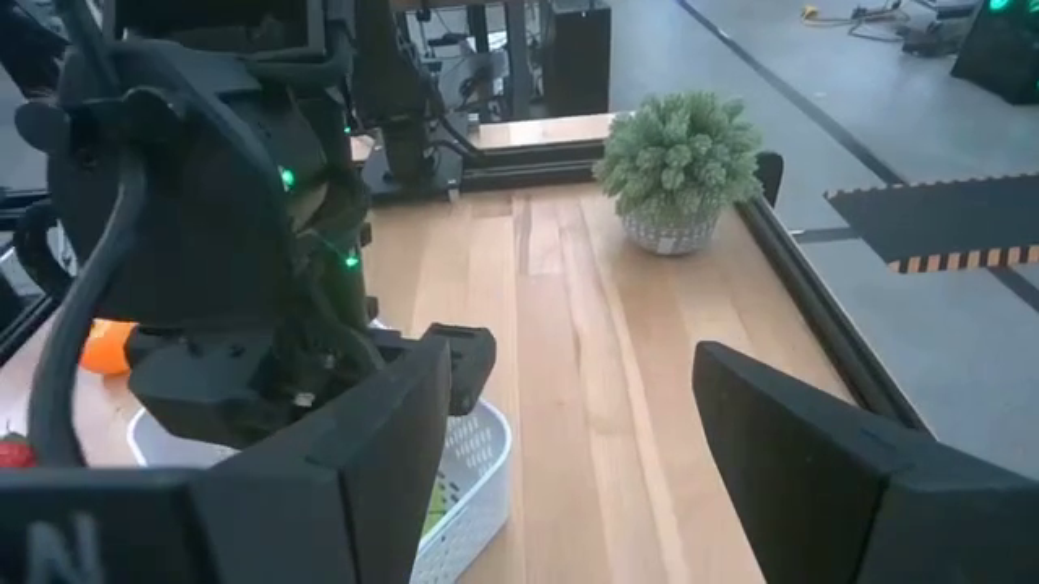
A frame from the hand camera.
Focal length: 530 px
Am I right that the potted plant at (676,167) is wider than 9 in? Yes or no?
No

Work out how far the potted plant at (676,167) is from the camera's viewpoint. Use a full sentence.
In camera coordinates, the potted plant at (676,167) has a depth of 17.3 in.

